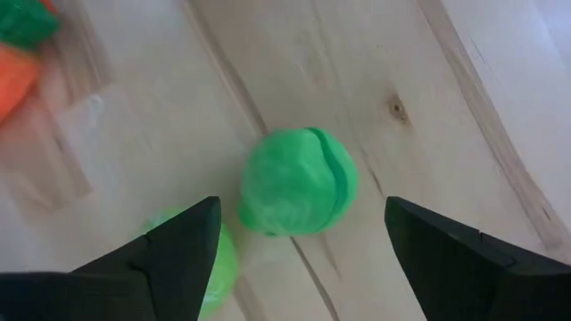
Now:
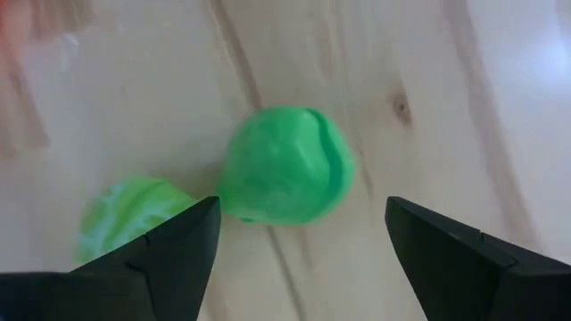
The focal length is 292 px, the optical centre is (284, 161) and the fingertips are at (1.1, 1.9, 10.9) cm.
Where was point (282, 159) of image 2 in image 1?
[290, 178]
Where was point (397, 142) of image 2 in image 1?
[398, 141]
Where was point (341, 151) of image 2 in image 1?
[343, 161]
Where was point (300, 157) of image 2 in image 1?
[305, 172]
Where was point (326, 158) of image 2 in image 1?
[330, 170]
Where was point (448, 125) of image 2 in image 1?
[445, 118]
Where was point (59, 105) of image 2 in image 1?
[95, 157]
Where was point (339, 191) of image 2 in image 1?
[346, 197]
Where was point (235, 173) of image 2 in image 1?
[251, 195]
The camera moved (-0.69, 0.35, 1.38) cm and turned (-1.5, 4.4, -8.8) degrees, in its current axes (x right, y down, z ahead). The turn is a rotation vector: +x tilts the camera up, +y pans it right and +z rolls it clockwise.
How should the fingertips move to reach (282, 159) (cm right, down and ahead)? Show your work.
Match in image 1: (290, 178)
Lens distortion: small
With the camera's turn undone = (290, 178) rotated by (1.5, -4.4, 8.8) degrees = (266, 169)
Shift in x = 266 - 282 = -16 px
Pixels from centre = 266 - 284 = -18 px
Depth = (focal length * move right - pixels from centre * move ahead) / shift = (292 * (-0.69) - (-18) * 1.38) / (-16) = (-201.48 - (-24.84)) / (-16) = -176.64 / (-16) = 11.0 cm
Right of the camera = (x - centre x) * depth / focal length = (282 - 284) * 11.0 / 292 = -0.1 cm
Down from the camera = (y - centre y) * depth / focal length = (159 - 161) * 11.0 / 292 = -0.1 cm
Offset = (right, down, depth) - fingertips = (-0.1, -0.1, 11.0) - (1.1, 1.9, 10.9) = (-1.2, -2.0, 0.1) cm
Is that point where the fingertips would close? maybe
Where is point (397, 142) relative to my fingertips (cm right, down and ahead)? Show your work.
Match in image 1: (398, 141)
Lens distortion: small
With the camera's turn undone = (398, 141) rotated by (1.5, -4.4, 8.8) degrees = (375, 150)
Shift in x = 375 - 397 = -22 px
Pixels from centre = 375 - 284 = 91 px
Depth = (focal length * move right - pixels from centre * move ahead) / shift = (292 * (-0.69) - 91 * 1.38) / (-22) = (-201.48 - 125.58) / (-22) = -327.06 / (-22) = 14.9 cm
Right of the camera = (x - centre x) * depth / focal length = (397 - 284) * 14.9 / 292 = 5.8 cm
Down from the camera = (y - centre y) * depth / focal length = (142 - 161) * 14.9 / 292 = -1.0 cm
Offset = (right, down, depth) - fingertips = (5.8, -1.0, 14.9) - (1.1, 1.9, 10.9) = (4.7, -2.9, 4.0) cm
Is that point where the fingertips would close? no
